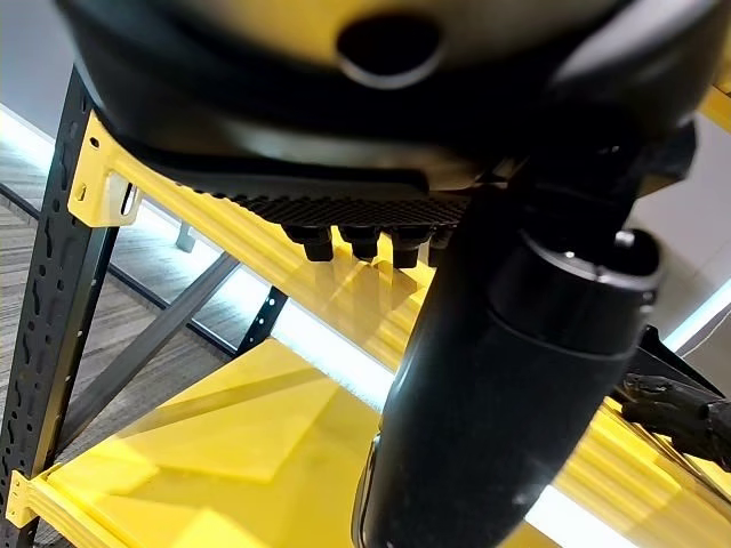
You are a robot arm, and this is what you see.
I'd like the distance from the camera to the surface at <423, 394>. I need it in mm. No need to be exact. 75 mm
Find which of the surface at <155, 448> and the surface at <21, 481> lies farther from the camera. The surface at <155, 448>
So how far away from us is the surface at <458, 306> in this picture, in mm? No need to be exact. 66 mm
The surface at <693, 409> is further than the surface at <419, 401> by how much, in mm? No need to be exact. 154 mm
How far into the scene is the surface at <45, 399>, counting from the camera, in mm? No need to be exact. 372 mm
